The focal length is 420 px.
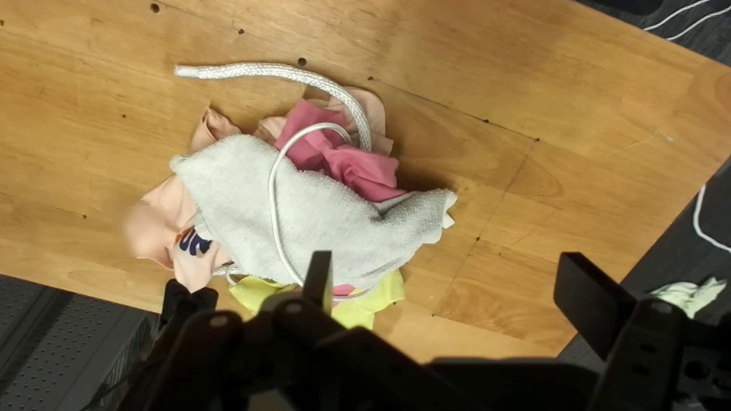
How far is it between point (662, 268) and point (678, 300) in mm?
177

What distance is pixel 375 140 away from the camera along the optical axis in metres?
0.497

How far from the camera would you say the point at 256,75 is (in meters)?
0.465

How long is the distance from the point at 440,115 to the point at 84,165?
0.450m

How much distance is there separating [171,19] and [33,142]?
0.249 m

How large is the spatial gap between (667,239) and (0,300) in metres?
2.144

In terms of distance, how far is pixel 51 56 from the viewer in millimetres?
467

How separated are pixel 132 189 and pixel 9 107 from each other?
6.31 inches

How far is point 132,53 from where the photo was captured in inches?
18.24

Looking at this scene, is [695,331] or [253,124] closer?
[695,331]

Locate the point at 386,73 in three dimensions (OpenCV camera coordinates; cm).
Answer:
(2.1, -15.0, 46.7)

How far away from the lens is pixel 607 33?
0.441 metres

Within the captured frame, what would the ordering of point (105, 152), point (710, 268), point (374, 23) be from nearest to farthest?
point (374, 23) < point (105, 152) < point (710, 268)

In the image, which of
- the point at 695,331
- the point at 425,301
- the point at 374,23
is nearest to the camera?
the point at 695,331

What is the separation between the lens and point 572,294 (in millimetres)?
148

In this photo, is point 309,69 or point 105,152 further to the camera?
point 105,152

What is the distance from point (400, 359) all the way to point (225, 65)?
45.1 centimetres

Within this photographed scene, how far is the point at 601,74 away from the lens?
46.2 cm

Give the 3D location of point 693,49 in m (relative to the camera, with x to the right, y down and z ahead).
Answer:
(0.907, -0.441, 1.166)

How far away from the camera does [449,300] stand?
633 millimetres

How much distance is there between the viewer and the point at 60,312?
1.196m

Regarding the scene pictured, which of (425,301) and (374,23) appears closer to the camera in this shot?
(374,23)

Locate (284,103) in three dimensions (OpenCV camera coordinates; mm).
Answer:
(-97, -122, 487)
